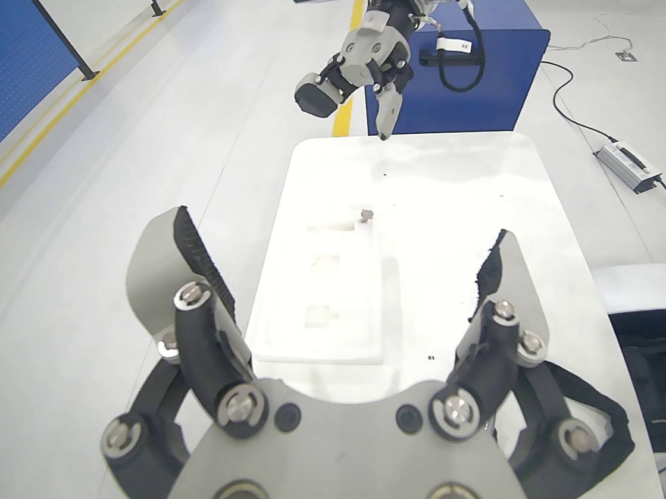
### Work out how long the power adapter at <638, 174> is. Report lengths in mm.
282 mm

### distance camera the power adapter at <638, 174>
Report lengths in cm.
123.1 cm

